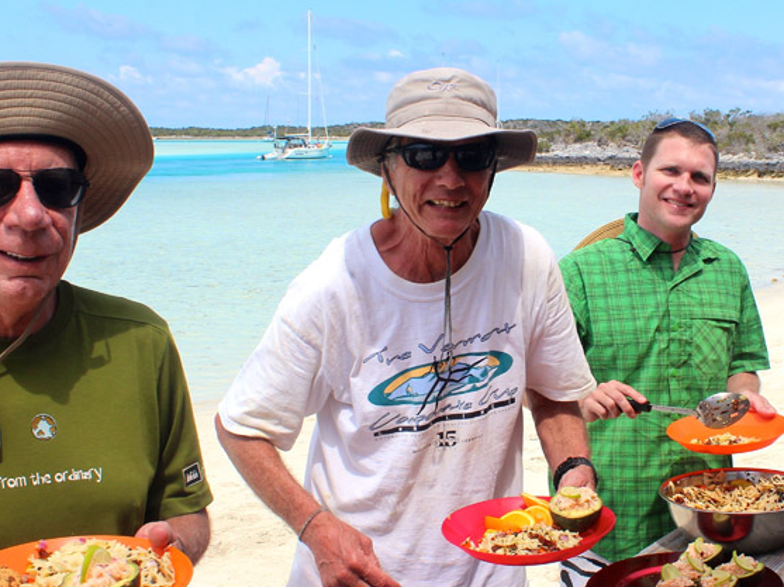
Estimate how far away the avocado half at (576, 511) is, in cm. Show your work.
Edge pixels: (549, 507), (602, 507)
Actual size ≈ 13.4 cm
Size in the image = 602 - 549 = 53 px
Focal length ≈ 970 px
Distance from the camera = focal length × actual size / size in the image = 970 × 13.4 / 53 = 245.2 cm
